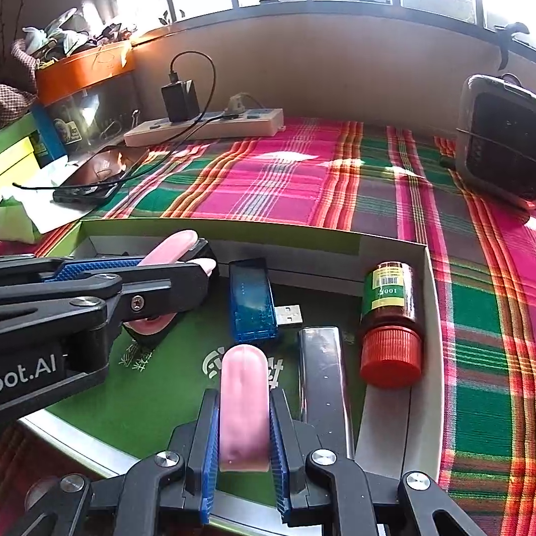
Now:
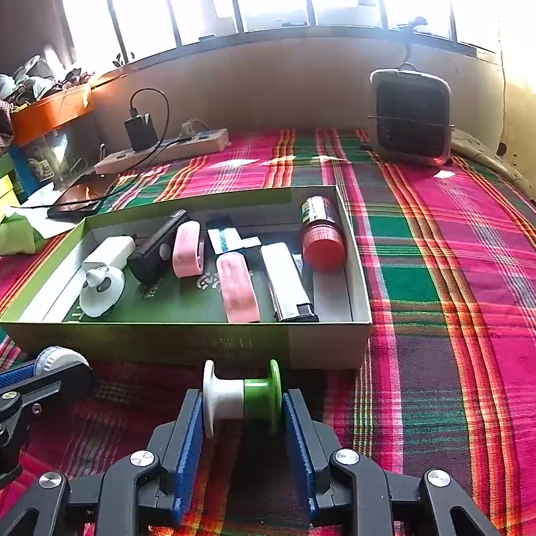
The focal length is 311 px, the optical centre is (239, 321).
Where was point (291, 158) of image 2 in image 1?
[358, 164]
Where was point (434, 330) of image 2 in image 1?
[490, 505]
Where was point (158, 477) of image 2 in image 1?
on the gripper
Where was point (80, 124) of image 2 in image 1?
[115, 84]
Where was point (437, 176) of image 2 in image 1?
[528, 226]
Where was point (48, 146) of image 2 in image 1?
[76, 107]
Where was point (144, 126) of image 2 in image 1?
[184, 95]
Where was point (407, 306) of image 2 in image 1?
[473, 463]
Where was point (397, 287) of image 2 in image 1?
[469, 428]
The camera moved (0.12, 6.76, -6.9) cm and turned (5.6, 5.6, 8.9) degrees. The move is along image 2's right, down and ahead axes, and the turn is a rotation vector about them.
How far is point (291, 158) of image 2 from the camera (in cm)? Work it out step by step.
In image 1: (358, 164)
Lens distortion: too large to triangulate
Depth ~ 37.3 cm
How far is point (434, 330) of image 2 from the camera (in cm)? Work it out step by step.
In image 1: (490, 505)
Lens distortion: too large to triangulate
Depth ~ 15.8 cm
